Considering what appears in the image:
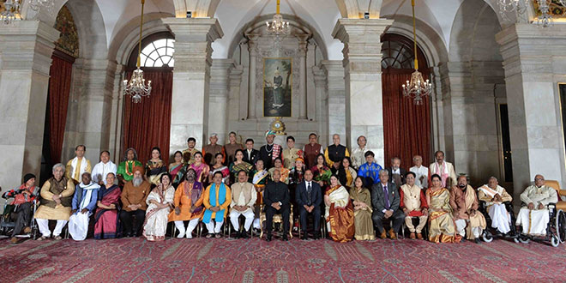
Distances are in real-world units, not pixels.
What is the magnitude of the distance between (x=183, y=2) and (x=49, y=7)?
245 centimetres

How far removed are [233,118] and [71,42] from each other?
5.00 m

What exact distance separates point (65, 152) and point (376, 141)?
8.44 meters

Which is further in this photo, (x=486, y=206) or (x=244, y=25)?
(x=244, y=25)

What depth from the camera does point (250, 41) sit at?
35.7 ft

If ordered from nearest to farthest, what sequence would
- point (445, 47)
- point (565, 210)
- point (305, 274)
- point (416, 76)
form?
point (305, 274)
point (565, 210)
point (416, 76)
point (445, 47)

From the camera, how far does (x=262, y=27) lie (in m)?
10.8

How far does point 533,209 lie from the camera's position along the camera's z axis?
5082 mm

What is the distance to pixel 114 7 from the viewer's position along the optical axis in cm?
927

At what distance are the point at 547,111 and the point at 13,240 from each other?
945 cm

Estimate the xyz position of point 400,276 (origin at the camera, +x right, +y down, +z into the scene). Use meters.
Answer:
(1.20, 1.38, 3.28)

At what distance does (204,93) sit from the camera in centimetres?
638

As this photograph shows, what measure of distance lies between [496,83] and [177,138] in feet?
29.1

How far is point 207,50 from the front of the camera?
21.4ft

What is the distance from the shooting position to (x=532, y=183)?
6055 millimetres

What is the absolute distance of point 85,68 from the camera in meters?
9.42

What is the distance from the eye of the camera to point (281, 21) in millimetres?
5984

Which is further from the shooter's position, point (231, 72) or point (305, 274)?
point (231, 72)

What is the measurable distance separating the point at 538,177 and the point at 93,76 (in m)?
11.0

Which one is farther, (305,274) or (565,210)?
(565,210)

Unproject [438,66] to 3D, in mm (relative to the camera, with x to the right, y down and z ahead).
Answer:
(4840, -2334, 9984)

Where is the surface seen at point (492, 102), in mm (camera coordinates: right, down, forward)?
(6067, -1129, 9289)

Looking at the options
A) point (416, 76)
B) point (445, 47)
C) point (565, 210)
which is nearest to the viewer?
point (565, 210)
